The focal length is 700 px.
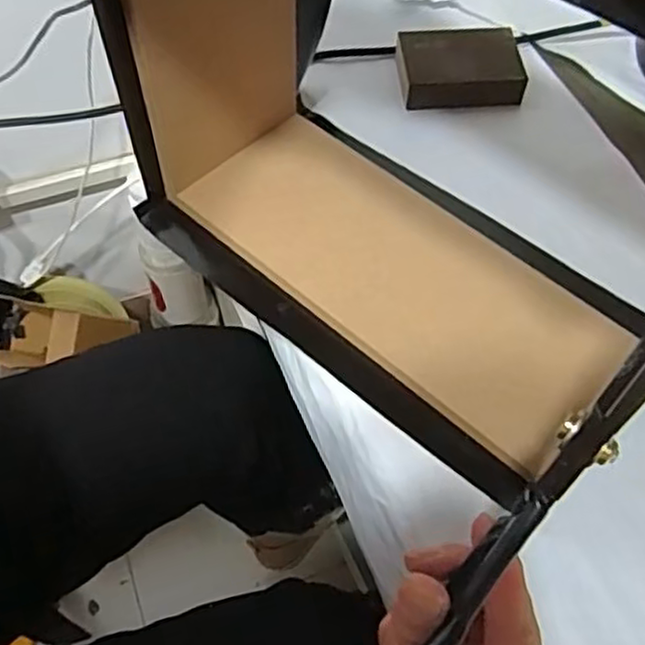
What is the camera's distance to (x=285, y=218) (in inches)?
19.45

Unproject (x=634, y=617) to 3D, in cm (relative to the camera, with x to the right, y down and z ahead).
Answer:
(16.5, 15.7, 36.0)

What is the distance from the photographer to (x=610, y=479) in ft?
1.332

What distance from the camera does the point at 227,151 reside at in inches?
20.36

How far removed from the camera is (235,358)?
0.576 m

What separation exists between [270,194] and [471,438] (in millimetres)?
224

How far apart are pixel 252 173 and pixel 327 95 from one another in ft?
0.384

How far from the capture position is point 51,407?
1.832ft

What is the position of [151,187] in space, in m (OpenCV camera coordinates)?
(-0.121, -0.095, 0.507)

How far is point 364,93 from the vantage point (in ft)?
1.945

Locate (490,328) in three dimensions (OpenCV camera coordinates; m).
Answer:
(0.109, 0.005, 0.448)

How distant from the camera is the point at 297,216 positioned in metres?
0.494

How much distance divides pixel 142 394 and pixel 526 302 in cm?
31.1

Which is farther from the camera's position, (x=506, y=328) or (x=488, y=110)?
(x=488, y=110)

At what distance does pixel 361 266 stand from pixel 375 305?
1.23 inches

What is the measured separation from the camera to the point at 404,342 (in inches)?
17.46

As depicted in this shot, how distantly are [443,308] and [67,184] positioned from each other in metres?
0.691

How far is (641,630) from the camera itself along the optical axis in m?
0.356

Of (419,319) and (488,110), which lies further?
(488,110)

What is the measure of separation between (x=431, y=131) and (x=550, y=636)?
15.23 inches
